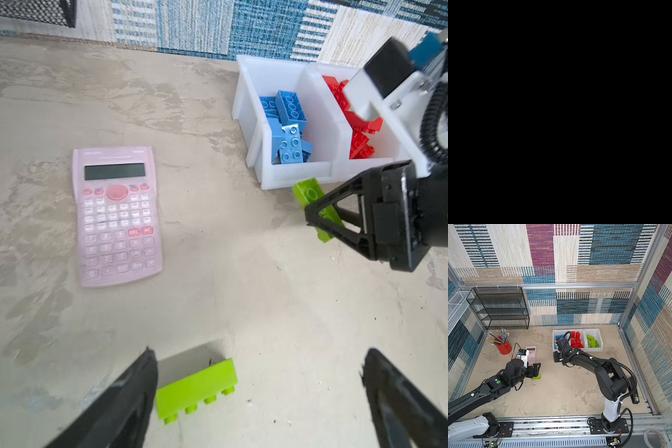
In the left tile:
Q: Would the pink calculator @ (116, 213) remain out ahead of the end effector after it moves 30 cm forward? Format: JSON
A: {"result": false}
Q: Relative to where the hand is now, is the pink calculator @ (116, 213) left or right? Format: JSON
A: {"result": "left"}
